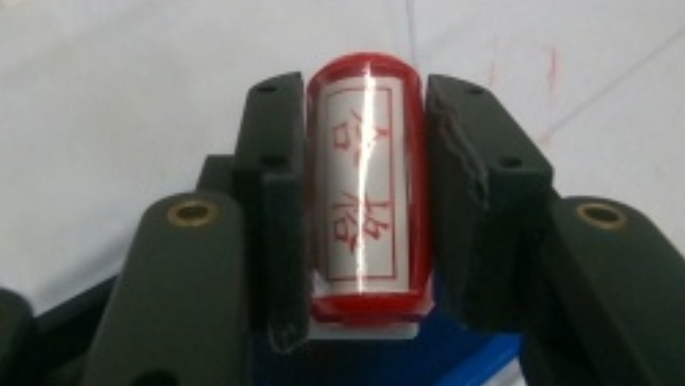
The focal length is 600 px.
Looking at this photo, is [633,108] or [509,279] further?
[633,108]

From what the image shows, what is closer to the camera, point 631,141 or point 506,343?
point 506,343

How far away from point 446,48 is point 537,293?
0.520 feet

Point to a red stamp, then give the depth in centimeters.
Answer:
(368,188), 9.6 centimeters

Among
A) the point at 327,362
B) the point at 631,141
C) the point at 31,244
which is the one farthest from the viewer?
the point at 631,141

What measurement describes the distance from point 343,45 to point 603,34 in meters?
0.101

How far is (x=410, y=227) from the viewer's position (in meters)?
0.097

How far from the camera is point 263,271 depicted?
0.087 m

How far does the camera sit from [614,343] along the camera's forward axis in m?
0.062

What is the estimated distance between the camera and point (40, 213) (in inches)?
7.50

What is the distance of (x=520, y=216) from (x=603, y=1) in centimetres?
19.2

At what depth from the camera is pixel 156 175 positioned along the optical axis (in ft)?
0.651

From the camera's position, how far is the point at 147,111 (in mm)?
208

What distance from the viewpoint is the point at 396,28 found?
0.750 feet

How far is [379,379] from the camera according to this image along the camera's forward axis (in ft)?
0.534

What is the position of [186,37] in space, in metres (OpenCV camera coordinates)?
(-0.059, -0.058, 0.221)

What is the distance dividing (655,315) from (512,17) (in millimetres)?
191

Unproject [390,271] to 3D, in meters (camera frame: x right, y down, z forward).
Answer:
(0.007, 0.012, 0.094)
